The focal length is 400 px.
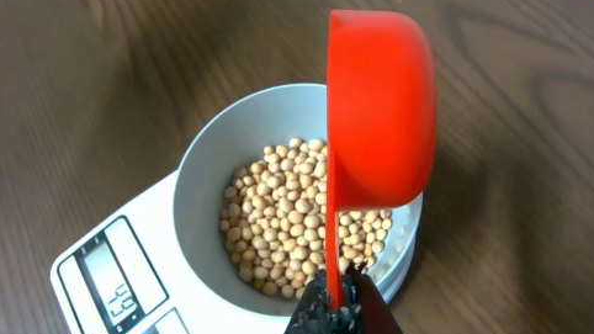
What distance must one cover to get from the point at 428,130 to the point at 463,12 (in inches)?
11.30

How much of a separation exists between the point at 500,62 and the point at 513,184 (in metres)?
0.107

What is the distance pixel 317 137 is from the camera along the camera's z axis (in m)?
0.238

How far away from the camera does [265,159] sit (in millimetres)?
240

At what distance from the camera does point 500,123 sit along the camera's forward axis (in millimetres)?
281

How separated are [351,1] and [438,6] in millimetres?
77

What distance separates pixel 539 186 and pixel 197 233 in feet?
0.718

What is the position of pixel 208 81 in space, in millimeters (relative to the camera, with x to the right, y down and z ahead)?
(-73, -71, 343)

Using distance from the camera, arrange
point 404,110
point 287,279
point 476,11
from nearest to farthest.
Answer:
1. point 404,110
2. point 287,279
3. point 476,11

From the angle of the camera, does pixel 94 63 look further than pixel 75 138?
Yes

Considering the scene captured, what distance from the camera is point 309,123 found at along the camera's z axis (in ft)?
0.764

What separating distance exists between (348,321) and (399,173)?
40 mm

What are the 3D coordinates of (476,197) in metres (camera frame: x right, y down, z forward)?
(0.121, 0.021, 0.259)

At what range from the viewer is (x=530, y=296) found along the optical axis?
227 millimetres

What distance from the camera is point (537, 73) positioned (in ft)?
0.968

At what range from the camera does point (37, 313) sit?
0.275 metres

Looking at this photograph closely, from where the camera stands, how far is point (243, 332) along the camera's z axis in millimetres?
223

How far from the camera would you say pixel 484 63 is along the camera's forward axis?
30.7 cm

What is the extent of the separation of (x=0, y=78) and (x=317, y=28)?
29.1 centimetres

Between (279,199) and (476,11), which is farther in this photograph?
(476,11)

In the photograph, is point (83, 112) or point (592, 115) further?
point (83, 112)

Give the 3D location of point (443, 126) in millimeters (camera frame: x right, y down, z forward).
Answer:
(108, -30, 288)

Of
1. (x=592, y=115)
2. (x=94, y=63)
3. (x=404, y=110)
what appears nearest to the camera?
(x=404, y=110)
